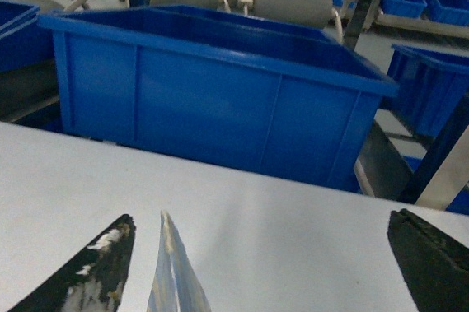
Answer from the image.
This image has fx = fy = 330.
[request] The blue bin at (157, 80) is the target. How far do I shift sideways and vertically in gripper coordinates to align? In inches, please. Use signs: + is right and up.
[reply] (-4.3, -2.9)
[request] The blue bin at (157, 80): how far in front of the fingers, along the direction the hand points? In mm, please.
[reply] 349
